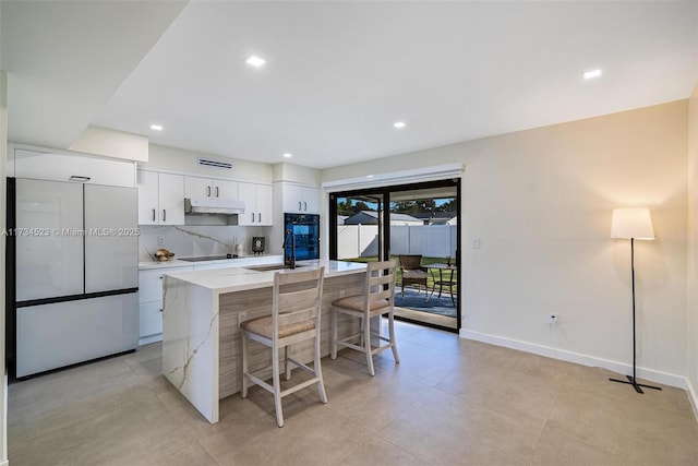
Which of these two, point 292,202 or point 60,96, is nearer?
point 60,96

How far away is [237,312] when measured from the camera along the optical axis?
8.67ft

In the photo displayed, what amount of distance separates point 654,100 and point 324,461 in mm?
3781

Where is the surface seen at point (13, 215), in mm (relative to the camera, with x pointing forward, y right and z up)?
(2820, -2931, 153)

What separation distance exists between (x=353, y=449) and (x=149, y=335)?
9.90 ft

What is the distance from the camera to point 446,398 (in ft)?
8.36

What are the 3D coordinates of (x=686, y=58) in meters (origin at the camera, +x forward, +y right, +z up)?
(2.09, 2.18, 1.13)

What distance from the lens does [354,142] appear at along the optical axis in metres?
4.09

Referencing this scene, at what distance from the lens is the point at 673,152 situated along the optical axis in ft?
9.16

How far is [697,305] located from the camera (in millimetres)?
2396

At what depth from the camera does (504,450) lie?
1.95 m

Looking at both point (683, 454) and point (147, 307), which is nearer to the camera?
point (683, 454)

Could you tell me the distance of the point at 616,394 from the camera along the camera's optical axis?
2.63 meters

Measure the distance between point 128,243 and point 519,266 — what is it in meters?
4.31

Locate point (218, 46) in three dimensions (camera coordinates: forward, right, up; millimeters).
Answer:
(1946, -786, 1125)

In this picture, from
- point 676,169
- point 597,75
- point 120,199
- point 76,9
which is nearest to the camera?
point 76,9

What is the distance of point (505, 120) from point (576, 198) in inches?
41.7

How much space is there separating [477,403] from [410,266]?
2726 millimetres

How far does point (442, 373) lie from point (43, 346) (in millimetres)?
3688

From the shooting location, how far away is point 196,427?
217cm

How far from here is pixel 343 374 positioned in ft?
9.75

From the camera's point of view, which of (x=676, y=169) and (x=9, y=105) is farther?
(x=676, y=169)

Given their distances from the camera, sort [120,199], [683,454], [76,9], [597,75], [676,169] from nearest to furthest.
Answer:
[76,9], [683,454], [597,75], [676,169], [120,199]
